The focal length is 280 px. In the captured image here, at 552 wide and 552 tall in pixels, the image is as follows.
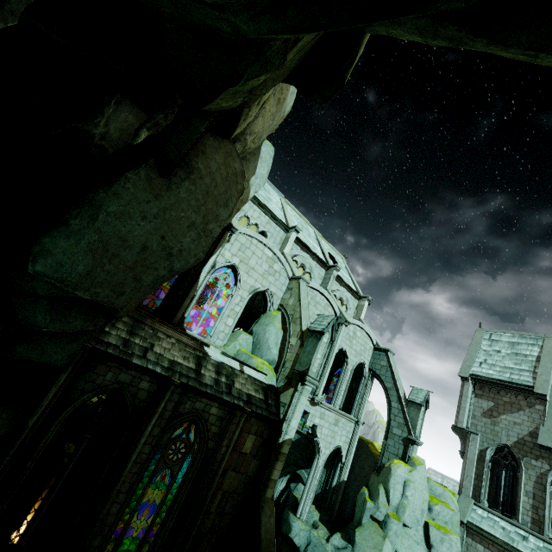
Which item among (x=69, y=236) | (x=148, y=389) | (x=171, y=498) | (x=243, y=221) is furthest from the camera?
(x=243, y=221)

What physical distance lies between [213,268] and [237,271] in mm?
1563

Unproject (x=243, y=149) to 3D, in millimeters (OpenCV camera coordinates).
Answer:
(-1214, -4743, 10359)

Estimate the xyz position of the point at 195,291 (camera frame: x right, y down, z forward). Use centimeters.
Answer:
(-421, 83, 1441)

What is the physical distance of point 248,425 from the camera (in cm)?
1214

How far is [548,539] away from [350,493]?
1137cm

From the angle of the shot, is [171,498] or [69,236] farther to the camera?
[171,498]

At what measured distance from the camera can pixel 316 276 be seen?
25656 millimetres

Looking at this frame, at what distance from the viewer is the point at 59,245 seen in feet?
18.5

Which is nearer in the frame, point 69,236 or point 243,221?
point 69,236

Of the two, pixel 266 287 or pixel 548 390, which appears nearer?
pixel 266 287

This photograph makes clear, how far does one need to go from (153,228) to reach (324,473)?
2375 cm

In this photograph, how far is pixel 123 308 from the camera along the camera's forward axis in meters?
7.60

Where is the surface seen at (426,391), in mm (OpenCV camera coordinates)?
(11281, 8631, 20688)

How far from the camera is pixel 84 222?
5832mm

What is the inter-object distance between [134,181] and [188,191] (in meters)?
1.51

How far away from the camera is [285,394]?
45.0 feet

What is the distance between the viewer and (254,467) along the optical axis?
12.2 metres

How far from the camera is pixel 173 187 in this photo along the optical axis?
7082mm

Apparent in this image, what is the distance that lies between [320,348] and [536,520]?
1813 cm

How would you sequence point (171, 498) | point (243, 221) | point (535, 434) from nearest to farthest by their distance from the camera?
point (171, 498), point (535, 434), point (243, 221)

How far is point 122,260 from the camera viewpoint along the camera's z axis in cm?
688

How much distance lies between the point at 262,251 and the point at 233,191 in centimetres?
858
